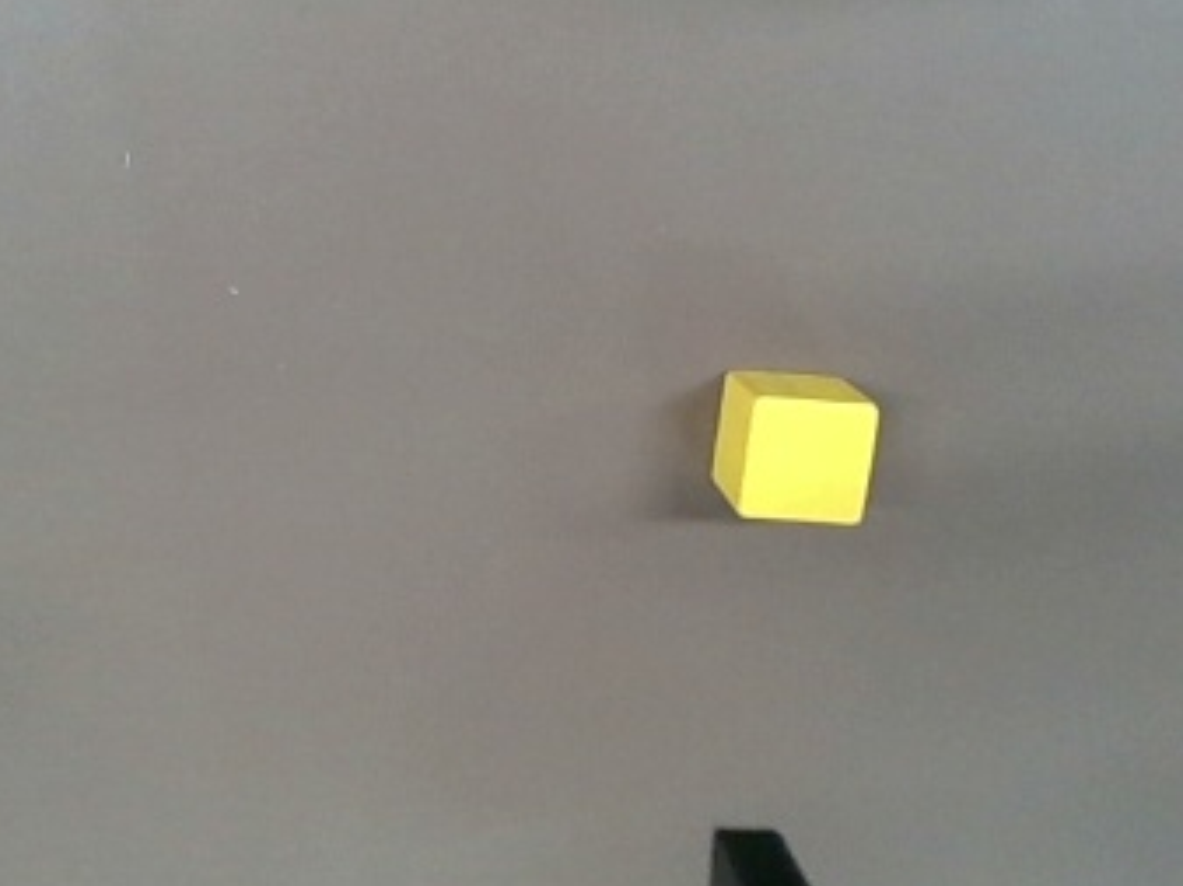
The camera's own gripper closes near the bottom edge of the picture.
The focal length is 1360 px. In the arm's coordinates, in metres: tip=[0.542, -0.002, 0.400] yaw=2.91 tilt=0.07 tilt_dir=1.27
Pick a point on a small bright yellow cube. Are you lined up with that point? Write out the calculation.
Small bright yellow cube: pixel (799, 435)
Where the gripper would land: (382, 332)
Offset right in the image ≈ 0.157 m
Offset up in the image ≈ -0.032 m
Image right, in the arm's axes = (cos(yaw), sin(yaw)) = (cos(2.91), sin(2.91)) = (-0.973, 0.230)
Image up, in the arm's axes = (-sin(yaw), cos(yaw)) = (-0.230, -0.973)
Move = offset right × image right + offset up × image up = 0.157 × (-0.973, 0.230) + (-0.032) × (-0.230, -0.973) = (-0.145, 0.067) m
New position = tip + move = (0.542, -0.002) + (-0.145, 0.067) = (0.397, 0.065) m
Length of the move = √((-0.145)² + 0.067²) = 0.160 m
Lined up (within 0.02 m)? 0.160 ≥ 0.02, so no
